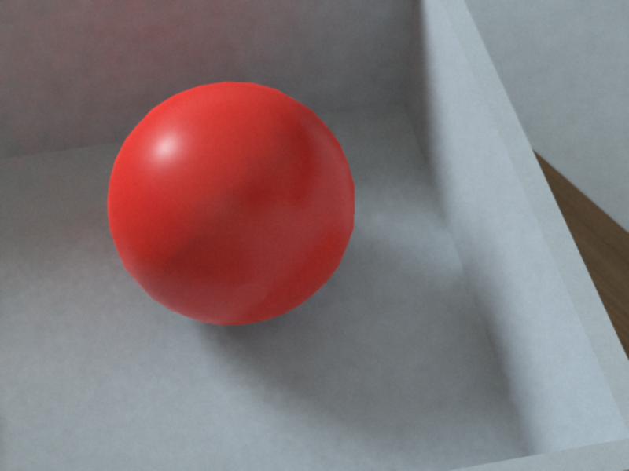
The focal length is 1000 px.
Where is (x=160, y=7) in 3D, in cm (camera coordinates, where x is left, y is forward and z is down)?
(5.2, 33.5, -7.6)

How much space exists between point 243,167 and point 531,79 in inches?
53.19

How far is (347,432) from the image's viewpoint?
30.1 cm

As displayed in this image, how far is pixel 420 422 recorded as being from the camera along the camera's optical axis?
0.994 feet

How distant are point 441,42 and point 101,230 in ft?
0.44

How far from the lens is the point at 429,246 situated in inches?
13.61

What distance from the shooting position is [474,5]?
1672 mm

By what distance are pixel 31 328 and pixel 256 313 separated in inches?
3.15

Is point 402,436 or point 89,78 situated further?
point 89,78

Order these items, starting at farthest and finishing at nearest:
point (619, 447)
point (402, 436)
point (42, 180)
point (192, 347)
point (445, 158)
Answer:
point (42, 180) > point (445, 158) > point (192, 347) > point (402, 436) > point (619, 447)

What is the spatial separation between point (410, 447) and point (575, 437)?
0.06 meters

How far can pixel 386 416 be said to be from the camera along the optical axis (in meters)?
0.30

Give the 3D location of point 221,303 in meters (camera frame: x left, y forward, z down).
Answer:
(0.027, 0.289, 0.020)

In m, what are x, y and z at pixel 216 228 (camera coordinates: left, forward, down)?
(0.027, 0.272, -0.002)

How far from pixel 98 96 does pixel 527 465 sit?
214 millimetres

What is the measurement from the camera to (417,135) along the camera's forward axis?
0.38 m

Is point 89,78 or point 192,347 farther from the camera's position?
point 89,78

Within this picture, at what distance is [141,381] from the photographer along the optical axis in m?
0.31

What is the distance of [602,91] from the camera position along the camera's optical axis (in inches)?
60.58

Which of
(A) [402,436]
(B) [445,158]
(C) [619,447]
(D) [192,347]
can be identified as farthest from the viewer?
(B) [445,158]

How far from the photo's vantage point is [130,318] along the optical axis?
0.33m

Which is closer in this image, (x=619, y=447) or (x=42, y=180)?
(x=619, y=447)

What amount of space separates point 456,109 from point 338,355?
87mm
